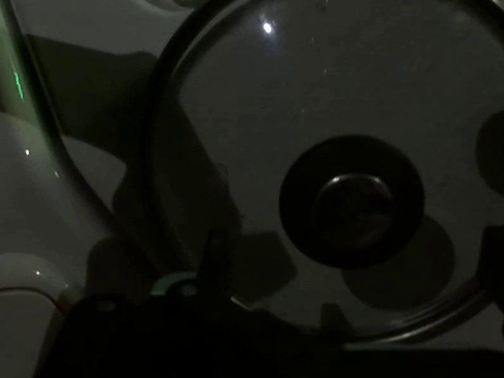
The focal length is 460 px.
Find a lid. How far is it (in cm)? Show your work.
Location: (337, 74)
Edge pixels: (150, 146), (477, 146)
Size in pixels = 477 - 150 = 327 px
Real size ~ 15.5 cm
Distance from the camera = focal length * real size / size in pixels = 460 * 15.5 / 327 = 21.8 cm
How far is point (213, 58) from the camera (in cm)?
21.6
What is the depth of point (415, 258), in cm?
23.4
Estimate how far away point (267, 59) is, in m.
0.212
